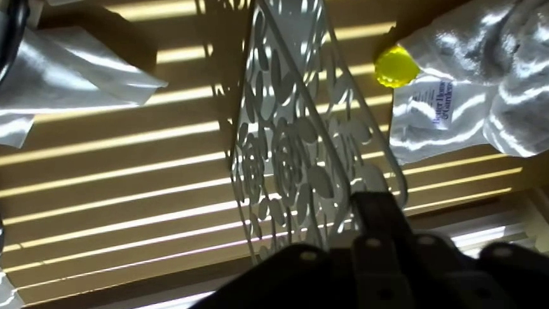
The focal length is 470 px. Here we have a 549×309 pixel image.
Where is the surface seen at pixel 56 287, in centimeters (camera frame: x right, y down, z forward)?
(-19.9, 12.2, 43.2)

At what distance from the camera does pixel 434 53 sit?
1.015 feet

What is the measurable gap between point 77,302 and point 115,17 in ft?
1.020

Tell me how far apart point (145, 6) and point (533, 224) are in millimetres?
471

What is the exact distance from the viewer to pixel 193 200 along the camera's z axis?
39.0 centimetres

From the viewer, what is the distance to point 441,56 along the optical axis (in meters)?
0.310

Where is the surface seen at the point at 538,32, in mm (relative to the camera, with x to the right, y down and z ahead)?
(168, -78, 293)

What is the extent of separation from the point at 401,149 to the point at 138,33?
22.9 cm

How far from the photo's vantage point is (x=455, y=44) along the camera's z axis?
304mm

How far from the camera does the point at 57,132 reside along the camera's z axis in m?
0.314

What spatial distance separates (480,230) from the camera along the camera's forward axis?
20.53 inches

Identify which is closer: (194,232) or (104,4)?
(104,4)

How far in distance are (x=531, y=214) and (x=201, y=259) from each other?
0.368 metres

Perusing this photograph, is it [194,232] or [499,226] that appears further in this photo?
[499,226]

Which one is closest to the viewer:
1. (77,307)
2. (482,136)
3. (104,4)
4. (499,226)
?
(104,4)

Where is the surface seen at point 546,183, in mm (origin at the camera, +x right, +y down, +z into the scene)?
(300, 32, 502)

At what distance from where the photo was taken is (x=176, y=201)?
387mm

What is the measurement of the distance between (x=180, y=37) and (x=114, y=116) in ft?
0.242

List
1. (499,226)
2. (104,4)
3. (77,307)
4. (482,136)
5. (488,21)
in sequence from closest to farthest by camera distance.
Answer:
(104,4) < (488,21) < (482,136) < (77,307) < (499,226)

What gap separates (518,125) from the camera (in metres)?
0.356

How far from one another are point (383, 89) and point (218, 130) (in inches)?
4.96

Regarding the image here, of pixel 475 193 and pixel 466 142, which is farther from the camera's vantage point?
pixel 475 193

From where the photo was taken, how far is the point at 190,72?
30.2 centimetres
